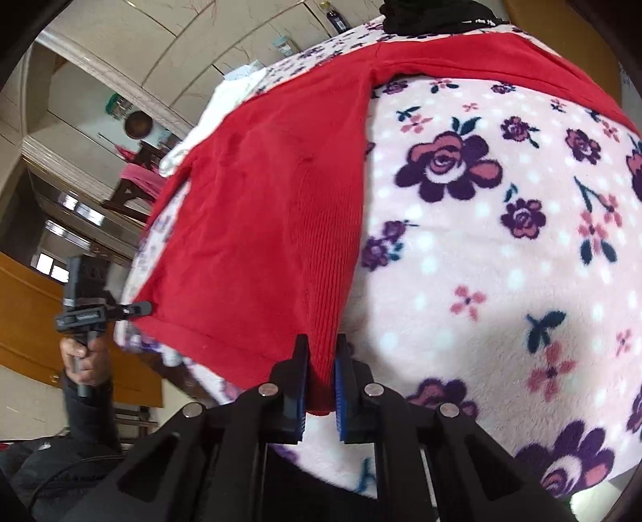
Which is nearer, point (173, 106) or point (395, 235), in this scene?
point (395, 235)

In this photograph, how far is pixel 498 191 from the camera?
0.115m

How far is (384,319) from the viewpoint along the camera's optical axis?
0.429 feet

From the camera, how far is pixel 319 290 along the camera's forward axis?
5.15 inches

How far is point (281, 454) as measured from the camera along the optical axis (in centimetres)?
13.1

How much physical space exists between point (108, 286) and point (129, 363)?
9.611 feet

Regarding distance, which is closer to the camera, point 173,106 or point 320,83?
point 320,83

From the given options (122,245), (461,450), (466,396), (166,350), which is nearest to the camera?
(461,450)

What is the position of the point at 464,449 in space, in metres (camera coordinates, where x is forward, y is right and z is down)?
(0.047, 0.040, 0.047)

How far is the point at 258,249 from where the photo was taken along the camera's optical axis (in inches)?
7.84

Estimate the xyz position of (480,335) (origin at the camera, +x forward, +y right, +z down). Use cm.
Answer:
(10.0, 7.9, 2.8)

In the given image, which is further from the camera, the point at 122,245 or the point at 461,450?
the point at 122,245

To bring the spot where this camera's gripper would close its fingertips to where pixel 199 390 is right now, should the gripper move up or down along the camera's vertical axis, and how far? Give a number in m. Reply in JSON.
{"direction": "down", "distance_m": 0.066}

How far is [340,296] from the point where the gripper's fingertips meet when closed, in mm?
29

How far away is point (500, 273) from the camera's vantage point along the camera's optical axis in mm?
103

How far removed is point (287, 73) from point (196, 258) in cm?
48.5

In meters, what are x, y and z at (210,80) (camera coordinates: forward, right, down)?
(0.638, -0.413, -0.750)

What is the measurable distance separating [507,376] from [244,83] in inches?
32.76

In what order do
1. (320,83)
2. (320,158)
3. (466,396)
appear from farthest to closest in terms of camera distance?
(320,83)
(320,158)
(466,396)

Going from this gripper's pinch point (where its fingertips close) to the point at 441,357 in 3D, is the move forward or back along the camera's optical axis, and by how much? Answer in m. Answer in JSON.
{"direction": "back", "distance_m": 0.022}

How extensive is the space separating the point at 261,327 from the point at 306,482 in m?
0.112

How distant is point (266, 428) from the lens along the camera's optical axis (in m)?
0.067

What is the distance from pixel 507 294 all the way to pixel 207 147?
462mm

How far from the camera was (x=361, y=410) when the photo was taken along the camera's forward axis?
0.072m

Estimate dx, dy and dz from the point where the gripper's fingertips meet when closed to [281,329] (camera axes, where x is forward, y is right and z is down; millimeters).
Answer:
(33, -27, -3)

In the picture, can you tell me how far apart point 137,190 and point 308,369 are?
124.9 cm

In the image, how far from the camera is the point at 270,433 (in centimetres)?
6.7
